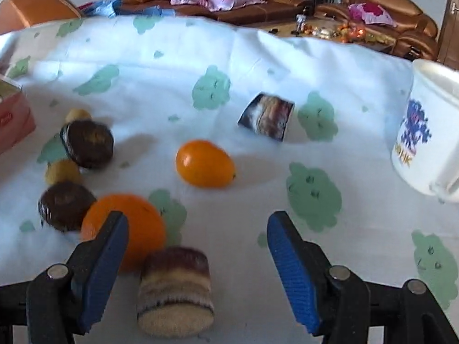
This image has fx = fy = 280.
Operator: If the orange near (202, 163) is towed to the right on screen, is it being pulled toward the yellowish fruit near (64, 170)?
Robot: no
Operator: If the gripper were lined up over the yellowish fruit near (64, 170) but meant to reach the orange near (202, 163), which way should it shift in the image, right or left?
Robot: right
